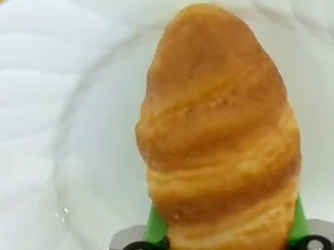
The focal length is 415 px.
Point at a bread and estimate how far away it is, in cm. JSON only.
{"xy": [219, 150], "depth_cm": 11.3}
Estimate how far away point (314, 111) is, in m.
0.147
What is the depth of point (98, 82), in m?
0.142
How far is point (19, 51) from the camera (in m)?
0.131
